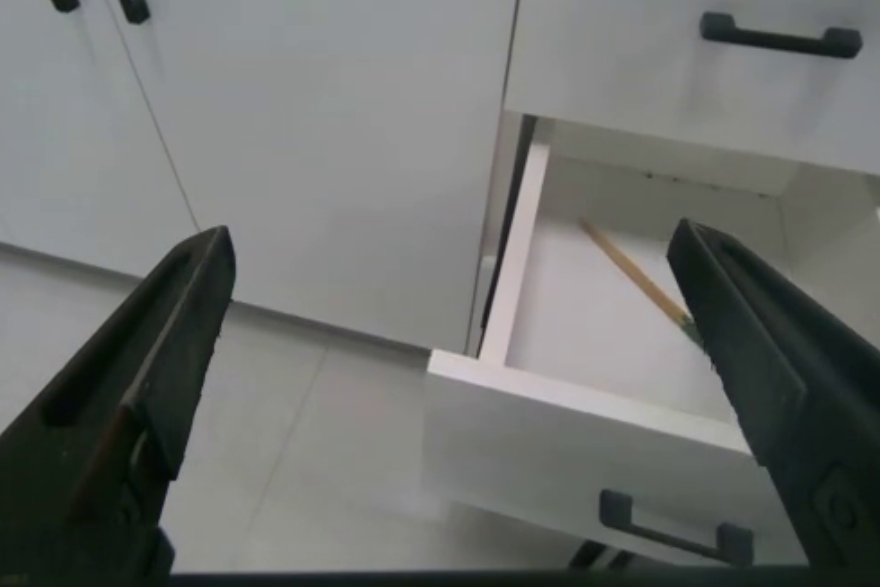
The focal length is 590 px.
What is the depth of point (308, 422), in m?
0.947
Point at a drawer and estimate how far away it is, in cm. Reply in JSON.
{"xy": [616, 67], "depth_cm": 47.9}
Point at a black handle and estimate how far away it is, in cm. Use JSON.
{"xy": [839, 44], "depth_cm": 40.4}
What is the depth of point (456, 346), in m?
0.854
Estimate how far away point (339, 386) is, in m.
0.984
